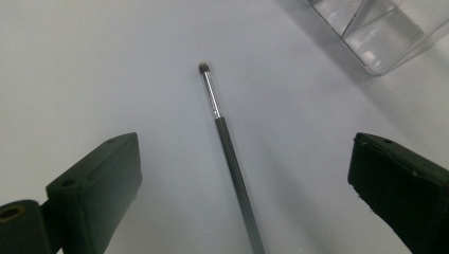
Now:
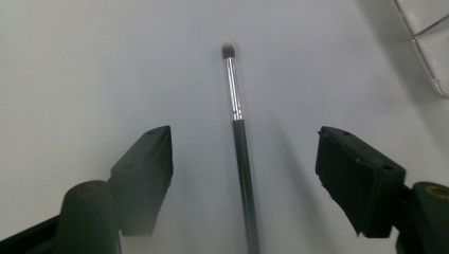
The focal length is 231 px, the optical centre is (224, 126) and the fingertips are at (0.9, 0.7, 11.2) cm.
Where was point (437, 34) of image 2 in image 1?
[355, 32]
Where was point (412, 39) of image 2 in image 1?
[340, 40]
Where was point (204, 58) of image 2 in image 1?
[185, 76]
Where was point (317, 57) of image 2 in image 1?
[274, 62]
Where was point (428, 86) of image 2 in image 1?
[361, 70]
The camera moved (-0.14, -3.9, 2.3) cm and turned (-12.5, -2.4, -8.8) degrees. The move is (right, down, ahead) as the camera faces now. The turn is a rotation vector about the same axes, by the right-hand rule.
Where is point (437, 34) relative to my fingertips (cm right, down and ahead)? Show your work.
Match in image 1: (355, 32)
Lens distortion: small
Corrected for the turn = (355, 32) rotated by (12.5, 2.4, 8.8) degrees = (403, -11)
Disparity in y = -11 − 34 = -45 px
Pixels from centre = -11 − 126 = -137 px
Depth = (focal length × move down − pixels from centre × move ahead) ÷ disparity = (231 × (-3.9) − (-137) × 2.3) ÷ (-45) = (-900.9 − (-315.1)) ÷ (-45) = -585.8 ÷ (-45) = 13.0 cm
Right of the camera = (x − centre x) × depth ÷ focal length = (437 − 224) × 13.0 ÷ 231 = 12.0 cm
Down from the camera = (y − centre y) × depth ÷ focal length = (34 − 126) × 13.0 ÷ 231 = -5.2 cm
Offset = (right, down, depth) − fingertips = (12.0, -5.2, 13.0) − (0.9, 0.7, 11.2) = (11.1, -5.9, 1.8) cm
Between the fingers? no
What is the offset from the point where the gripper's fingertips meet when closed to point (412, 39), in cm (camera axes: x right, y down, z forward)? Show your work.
Match in image 1: (340, 40)
Lens distortion: small
Corrected for the turn = (340, 40) rotated by (12.5, 2.4, 8.8) degrees = (383, -3)
Disparity in y = -3 − 39 = -42 px
Pixels from centre = -3 − 126 = -129 px
Depth = (focal length × move down − pixels from centre × move ahead) ÷ disparity = (231 × (-3.9) − (-129) × 2.3) ÷ (-42) = (-900.9 − (-296.7)) ÷ (-42) = -604.2 ÷ (-42) = 14.4 cm
Right of the camera ≈ 11.9 cm
Down from the camera ≈ -5.5 cm
Offset = (right, down, depth) − fingertips = (11.9, -5.5, 14.4) − (0.9, 0.7, 11.2) = (11.0, -6.2, 3.2) cm
Between the fingers? no
